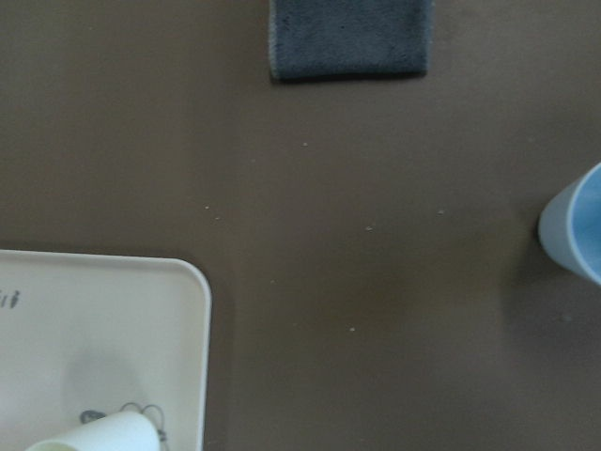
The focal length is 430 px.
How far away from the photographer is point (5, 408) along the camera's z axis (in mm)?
388

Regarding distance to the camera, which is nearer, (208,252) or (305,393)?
(305,393)

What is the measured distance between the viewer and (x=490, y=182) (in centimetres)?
31.4

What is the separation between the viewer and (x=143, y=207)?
372 millimetres

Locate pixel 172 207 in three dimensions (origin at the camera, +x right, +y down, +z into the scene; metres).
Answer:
(-0.109, -0.014, 0.366)

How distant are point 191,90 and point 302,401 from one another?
0.269 metres

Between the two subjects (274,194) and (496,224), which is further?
(274,194)

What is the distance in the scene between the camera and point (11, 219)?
39.9 centimetres

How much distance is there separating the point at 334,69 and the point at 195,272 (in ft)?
0.633

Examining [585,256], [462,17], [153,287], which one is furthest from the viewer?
[153,287]

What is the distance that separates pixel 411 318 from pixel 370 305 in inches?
1.23

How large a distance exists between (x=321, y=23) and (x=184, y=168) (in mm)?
161

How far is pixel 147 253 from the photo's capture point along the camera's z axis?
0.368m

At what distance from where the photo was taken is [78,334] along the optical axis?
377mm

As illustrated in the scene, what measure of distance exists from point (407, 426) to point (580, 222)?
189 millimetres

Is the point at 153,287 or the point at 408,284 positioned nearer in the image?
the point at 408,284

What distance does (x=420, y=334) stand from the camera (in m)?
0.319

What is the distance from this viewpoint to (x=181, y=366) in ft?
1.165

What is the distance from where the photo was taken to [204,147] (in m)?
0.363

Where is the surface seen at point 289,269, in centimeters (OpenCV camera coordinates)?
(-0.9, 3.6, 34.2)

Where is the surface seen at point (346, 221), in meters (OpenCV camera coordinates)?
(0.034, -0.002, 0.335)

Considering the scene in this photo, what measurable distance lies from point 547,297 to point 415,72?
189 mm

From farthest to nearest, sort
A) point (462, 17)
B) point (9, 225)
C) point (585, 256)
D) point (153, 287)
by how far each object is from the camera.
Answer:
point (9, 225) > point (153, 287) > point (462, 17) > point (585, 256)
